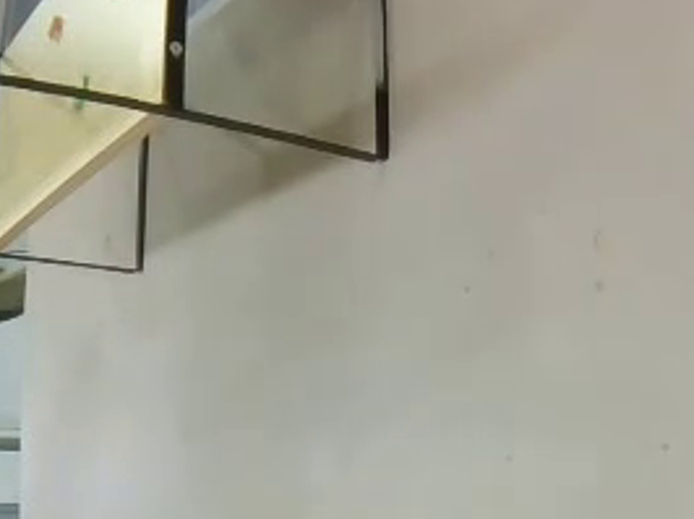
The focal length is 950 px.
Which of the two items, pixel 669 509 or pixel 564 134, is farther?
pixel 564 134

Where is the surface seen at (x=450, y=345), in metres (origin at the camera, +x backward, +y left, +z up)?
(-0.548, -0.061, -0.050)

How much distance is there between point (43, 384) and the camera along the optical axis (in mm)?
1157

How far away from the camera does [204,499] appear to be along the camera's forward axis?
767 millimetres

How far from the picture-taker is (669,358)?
422 mm

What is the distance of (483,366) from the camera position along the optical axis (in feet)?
1.719

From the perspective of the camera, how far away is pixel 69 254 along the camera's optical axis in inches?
44.39

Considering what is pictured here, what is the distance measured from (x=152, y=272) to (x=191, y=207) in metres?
0.096

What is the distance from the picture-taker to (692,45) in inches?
17.10

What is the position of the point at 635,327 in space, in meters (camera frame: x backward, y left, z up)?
(-0.440, -0.140, -0.030)

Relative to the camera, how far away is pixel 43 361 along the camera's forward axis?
1166 millimetres

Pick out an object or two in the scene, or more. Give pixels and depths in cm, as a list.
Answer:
- shelf [126,11]: 58.9 cm

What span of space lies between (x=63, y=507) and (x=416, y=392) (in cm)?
65.4

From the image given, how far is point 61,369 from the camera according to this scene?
1.102 m

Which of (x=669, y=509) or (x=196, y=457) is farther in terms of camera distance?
(x=196, y=457)

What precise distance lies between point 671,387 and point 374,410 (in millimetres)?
230

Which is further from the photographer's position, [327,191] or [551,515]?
[327,191]

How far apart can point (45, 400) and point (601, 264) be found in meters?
0.877
